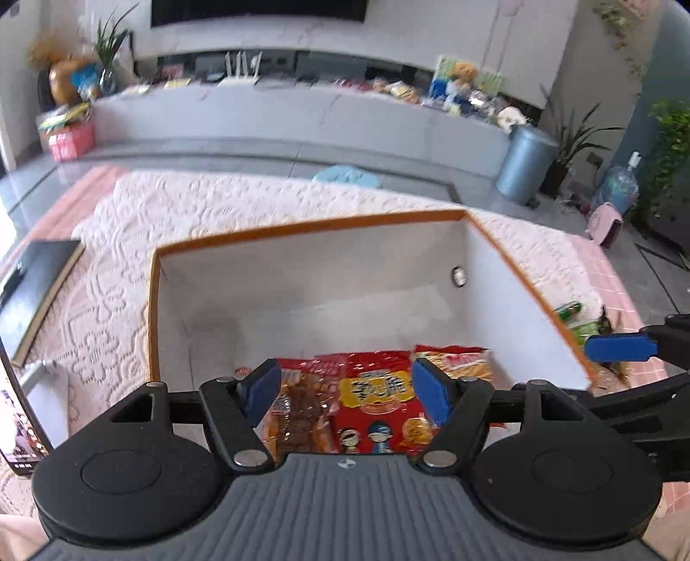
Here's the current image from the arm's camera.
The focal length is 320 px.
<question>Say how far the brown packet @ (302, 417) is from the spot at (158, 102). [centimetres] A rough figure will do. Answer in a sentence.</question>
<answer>The real-world distance between the brown packet @ (302, 417) and the spot at (158, 102) is approximately 186 cm.</answer>
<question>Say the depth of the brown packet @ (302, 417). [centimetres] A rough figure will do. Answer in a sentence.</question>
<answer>The brown packet @ (302, 417) sits 24 cm from the camera.</answer>
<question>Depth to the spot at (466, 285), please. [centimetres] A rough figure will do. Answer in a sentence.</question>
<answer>Looking through the camera, the spot at (466, 285) is about 33 cm away.</answer>
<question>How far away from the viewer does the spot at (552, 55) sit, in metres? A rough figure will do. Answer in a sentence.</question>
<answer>In this image, the depth of the spot at (552, 55) is roughly 1.23 m.</answer>
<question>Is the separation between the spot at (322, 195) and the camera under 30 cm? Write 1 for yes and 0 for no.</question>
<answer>0</answer>
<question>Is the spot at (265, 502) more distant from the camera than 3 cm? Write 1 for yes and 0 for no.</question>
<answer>1</answer>
